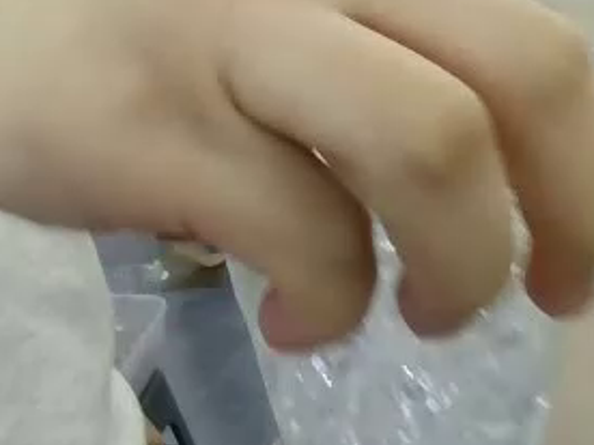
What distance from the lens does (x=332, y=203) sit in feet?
0.431

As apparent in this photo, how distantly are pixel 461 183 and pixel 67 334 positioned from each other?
1.021ft

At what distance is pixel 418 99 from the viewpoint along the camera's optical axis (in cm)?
11.4

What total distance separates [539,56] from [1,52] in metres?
0.095

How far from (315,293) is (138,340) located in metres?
1.187

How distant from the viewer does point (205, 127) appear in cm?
12.6

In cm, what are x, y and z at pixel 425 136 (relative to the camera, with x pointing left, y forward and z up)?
(-1.9, 11.3, 1.3)

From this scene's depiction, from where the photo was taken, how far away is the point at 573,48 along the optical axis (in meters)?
0.124

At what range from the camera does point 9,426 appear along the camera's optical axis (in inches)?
13.40

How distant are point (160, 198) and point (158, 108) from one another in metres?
0.015

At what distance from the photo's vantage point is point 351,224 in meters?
0.133

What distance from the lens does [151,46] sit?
12.5 centimetres

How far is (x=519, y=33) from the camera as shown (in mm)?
122

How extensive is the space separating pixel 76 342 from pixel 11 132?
0.281m

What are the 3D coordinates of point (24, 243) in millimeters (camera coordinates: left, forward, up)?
(131, 357, -8)

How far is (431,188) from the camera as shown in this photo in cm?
11.7

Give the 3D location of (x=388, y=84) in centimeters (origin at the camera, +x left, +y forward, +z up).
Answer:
(-1.3, 11.5, 2.1)

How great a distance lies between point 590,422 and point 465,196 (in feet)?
1.348
